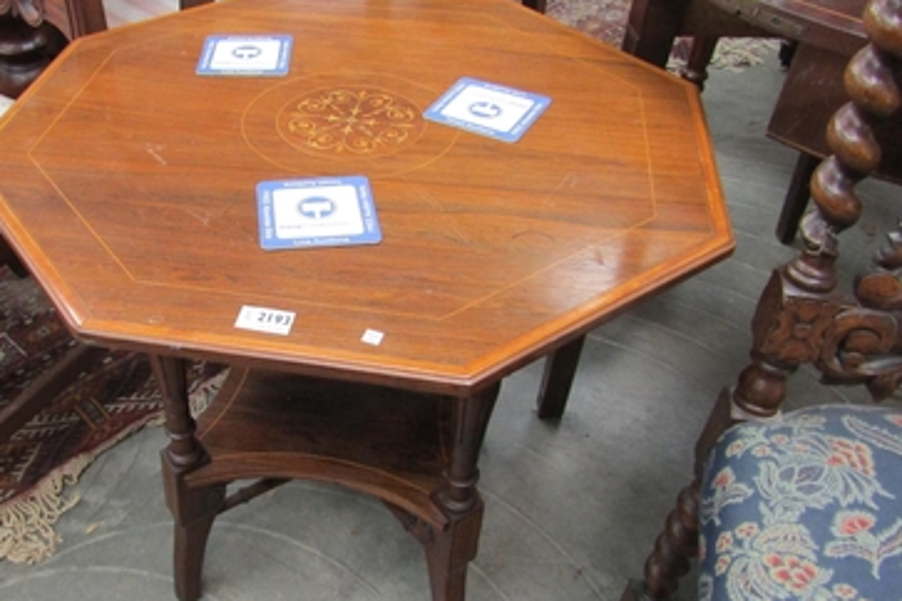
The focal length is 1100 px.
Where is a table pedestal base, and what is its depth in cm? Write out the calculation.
Location: (334, 453)
Edge pixels: (167, 435), (478, 492)
Apparent span = √((478 − 167)² + (492 − 435)²) = 316 px
Real span ≈ 35.0 cm
Distance = focal length × real span / apparent span = 1100 × 35.0 / 316 = 121.8 cm
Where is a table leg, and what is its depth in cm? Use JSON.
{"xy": [458, 515], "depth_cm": 114.5}
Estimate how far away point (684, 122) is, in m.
1.122
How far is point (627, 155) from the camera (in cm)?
108.1
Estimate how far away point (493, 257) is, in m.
0.977
